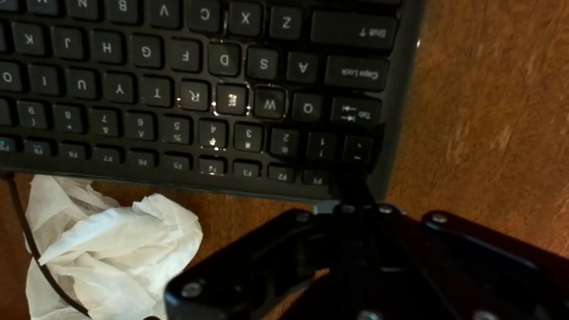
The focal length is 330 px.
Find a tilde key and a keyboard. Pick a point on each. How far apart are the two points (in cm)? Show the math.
Tilde key: pixel (362, 154), depth ≈ 16.8 cm
Keyboard: pixel (178, 89), depth ≈ 16.3 cm
Difference in the image plane ≈ 9.8 cm
Depth difference = 16.8 - 16.3 = 0.5 cm
Total distance = √(difference in the image plane² + depth difference²) = √(9.8² + 0.5²) = 9.8 cm
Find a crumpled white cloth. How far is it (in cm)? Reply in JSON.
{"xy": [107, 240], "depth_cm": 20.3}
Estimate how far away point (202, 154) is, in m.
0.175
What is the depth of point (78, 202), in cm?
21.0
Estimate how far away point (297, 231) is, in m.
0.112
